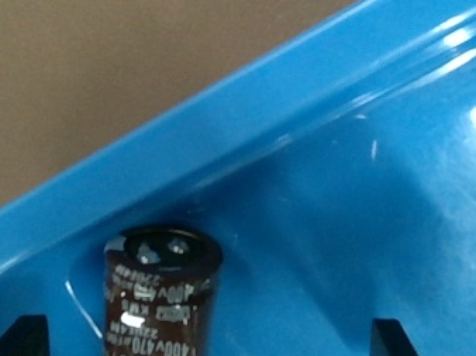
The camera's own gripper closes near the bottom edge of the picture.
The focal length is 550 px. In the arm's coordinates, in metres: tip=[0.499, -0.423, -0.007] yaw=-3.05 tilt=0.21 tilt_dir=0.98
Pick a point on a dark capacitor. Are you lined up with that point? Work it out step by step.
Dark capacitor: pixel (158, 345)
Going straight down, the gripper lands at: (209, 348)
Gap right in the image ~ -0.005 m
Gap up in the image ~ 0.023 m
Image right, in the arm's axes = (cos(yaw), sin(yaw)) = (cos(-3.05), sin(-3.05)) = (-0.996, -0.091)
Image up, in the arm's axes = (-sin(yaw), cos(yaw)) = (0.091, -0.996)
Move = gap right * image right + gap up * image up = -0.005 * (-0.996, -0.091) + 0.023 * (0.091, -0.996) = (0.007, -0.022) m
Goal = tip + move = (0.499, -0.423) + (0.007, -0.022) = (0.506, -0.445) m
Length of the move = sqrt(0.007**2 + (-0.022)**2) = 0.023 m
Lined up (within 0.02 m)? 0.023 >= 0.02, so no
